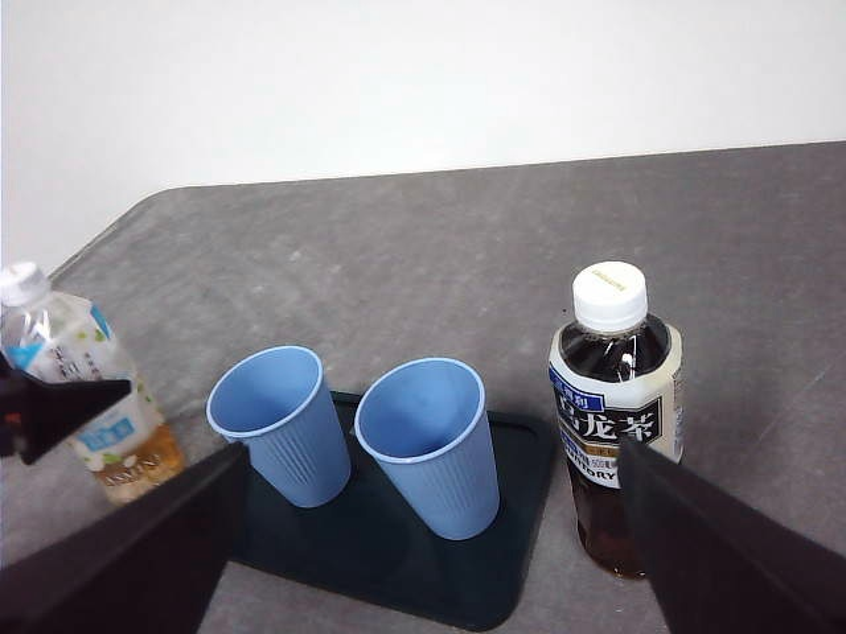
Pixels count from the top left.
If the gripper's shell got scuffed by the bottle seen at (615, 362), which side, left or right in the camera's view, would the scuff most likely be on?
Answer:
right
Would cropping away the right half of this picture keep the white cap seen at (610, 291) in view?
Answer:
no
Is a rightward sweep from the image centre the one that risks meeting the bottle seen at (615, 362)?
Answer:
yes
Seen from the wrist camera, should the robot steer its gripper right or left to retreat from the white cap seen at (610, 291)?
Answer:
left
